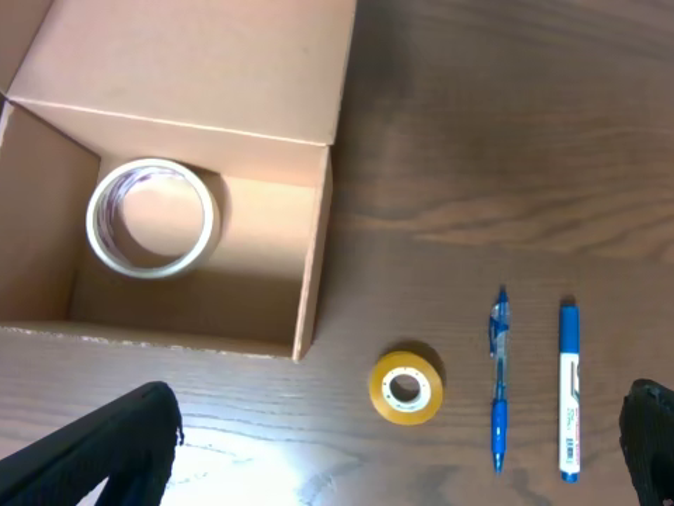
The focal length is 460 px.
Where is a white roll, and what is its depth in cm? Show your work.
Pixel: (139, 170)
Endpoints: (153, 159), (153, 279)
Span in the image = 279 - 159 = 120 px
Physical span ≈ 9.0 cm
Depth = focal length * physical span / span in the image = 460 * 9.0 / 120 = 34.5 cm
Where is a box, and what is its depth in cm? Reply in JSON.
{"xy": [190, 82], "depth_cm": 28.6}
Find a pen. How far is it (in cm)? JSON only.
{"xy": [499, 329], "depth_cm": 37.3}
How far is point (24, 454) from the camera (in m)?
0.064
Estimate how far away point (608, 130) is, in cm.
41.4
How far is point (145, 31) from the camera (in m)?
0.294
